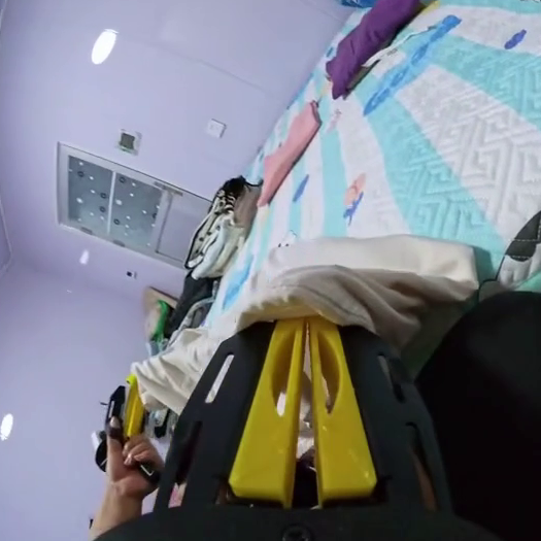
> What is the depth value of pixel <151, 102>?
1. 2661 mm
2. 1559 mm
2
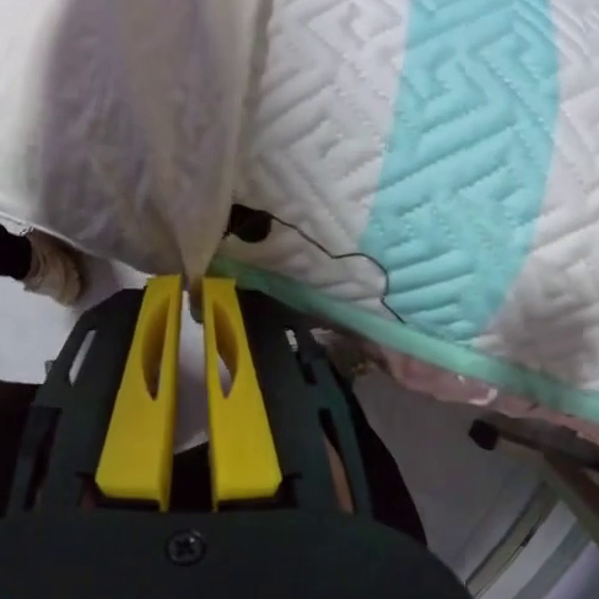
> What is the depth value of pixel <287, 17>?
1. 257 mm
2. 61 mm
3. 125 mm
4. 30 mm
3
